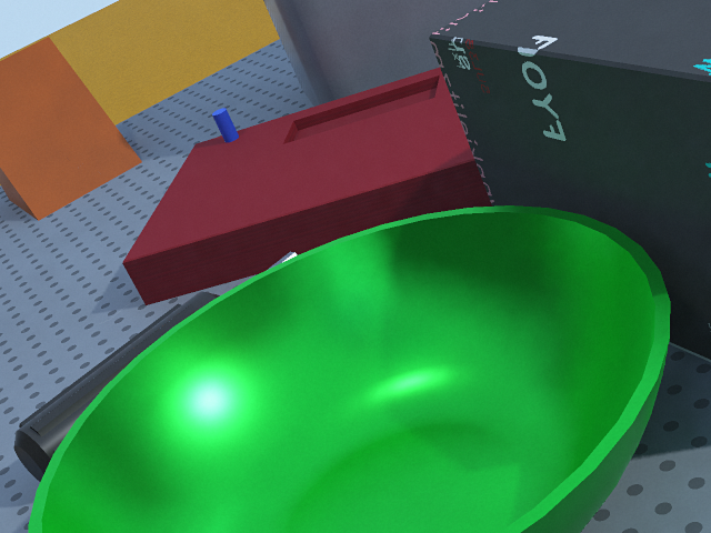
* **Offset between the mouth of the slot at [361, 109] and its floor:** 4 millimetres
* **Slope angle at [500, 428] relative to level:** 3°
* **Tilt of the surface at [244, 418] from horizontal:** 45°
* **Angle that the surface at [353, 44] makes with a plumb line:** 0°
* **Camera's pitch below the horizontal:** 25°
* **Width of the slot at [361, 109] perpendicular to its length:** 23 millimetres
